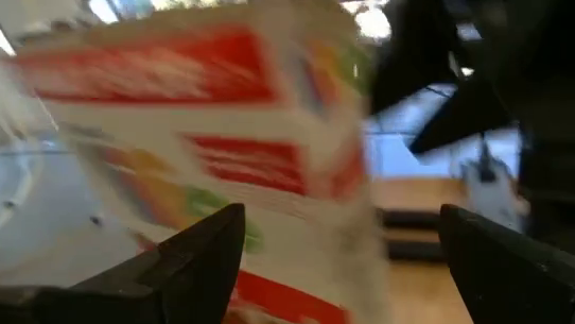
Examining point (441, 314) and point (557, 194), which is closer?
point (557, 194)

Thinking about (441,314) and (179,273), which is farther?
(441,314)

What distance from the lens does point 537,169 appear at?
28.8 centimetres

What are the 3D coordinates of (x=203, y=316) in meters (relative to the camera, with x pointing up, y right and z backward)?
(-0.034, -0.019, -0.078)

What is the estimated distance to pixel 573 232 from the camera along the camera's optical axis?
31.0cm

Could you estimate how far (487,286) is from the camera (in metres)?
0.079

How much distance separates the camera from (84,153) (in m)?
0.188

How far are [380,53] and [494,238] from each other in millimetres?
135

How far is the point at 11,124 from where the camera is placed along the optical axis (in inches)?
157.86

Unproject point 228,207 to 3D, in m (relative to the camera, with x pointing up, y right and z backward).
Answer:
(-0.013, -0.017, -0.102)

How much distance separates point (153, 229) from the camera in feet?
0.682

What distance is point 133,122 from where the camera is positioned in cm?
15.8

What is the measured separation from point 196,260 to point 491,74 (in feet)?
0.370

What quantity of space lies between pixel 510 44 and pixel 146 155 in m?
0.159

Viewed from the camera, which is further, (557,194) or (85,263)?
(85,263)

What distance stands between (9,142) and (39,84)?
4962 millimetres

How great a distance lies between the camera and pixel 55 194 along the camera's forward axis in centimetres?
281.7

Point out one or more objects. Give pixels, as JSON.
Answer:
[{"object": "cereal box", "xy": [210, 143]}]
